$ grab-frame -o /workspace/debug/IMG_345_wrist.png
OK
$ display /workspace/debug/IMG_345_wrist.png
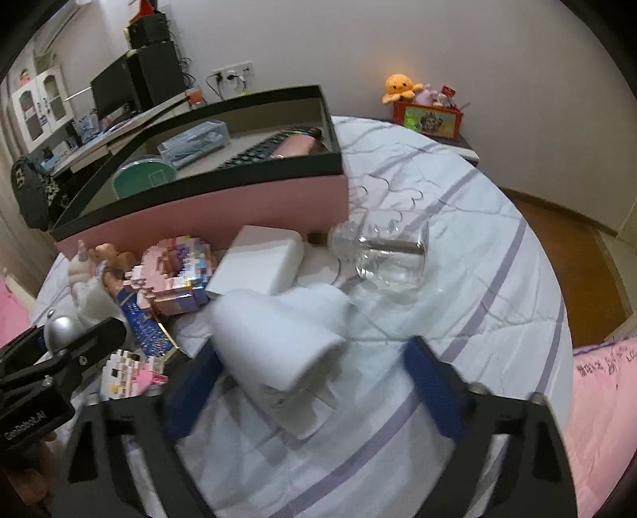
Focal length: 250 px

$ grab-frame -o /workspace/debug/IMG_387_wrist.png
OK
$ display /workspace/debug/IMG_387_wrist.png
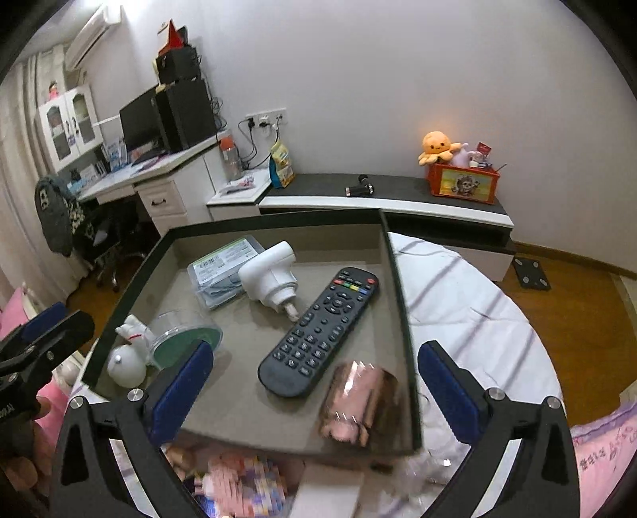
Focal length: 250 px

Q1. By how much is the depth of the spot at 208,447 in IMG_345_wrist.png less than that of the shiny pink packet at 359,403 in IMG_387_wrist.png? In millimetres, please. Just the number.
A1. 46

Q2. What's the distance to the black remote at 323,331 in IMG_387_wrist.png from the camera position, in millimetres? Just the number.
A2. 200

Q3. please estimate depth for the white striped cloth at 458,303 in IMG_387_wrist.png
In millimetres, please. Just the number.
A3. 216

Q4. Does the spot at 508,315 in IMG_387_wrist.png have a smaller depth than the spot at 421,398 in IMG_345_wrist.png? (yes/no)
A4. No.

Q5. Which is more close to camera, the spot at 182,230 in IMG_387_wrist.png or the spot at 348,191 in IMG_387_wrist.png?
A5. spot at 182,230 in IMG_387_wrist.png

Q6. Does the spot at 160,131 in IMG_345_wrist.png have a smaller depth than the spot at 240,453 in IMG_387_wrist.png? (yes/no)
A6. No.

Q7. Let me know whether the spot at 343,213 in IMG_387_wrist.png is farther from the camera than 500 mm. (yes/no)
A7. No.

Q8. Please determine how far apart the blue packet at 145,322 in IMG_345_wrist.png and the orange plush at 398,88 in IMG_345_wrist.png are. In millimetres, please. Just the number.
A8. 1204

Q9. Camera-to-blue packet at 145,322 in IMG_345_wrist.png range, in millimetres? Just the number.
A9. 119

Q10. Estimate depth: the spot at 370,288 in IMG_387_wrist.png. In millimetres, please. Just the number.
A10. 232

